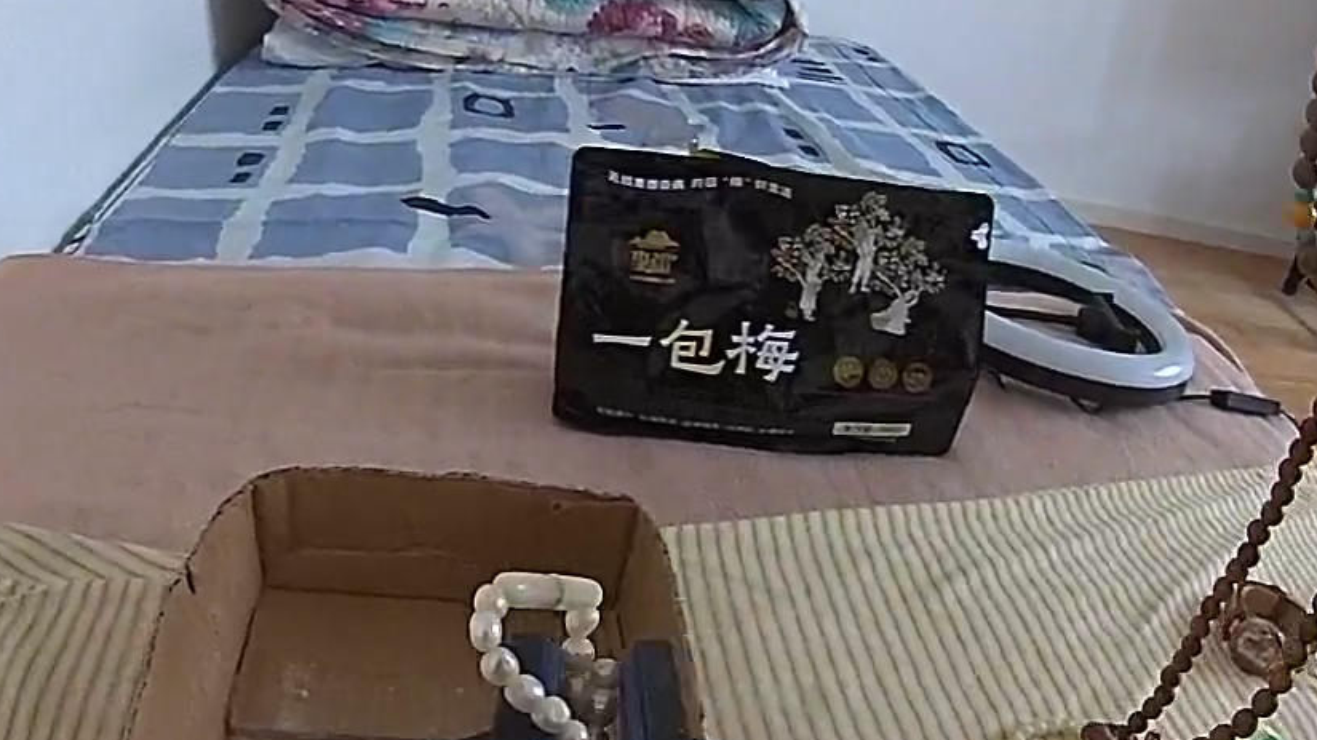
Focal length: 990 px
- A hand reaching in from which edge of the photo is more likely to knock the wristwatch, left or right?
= right
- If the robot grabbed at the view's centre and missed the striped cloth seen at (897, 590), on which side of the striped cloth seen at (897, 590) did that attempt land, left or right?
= left
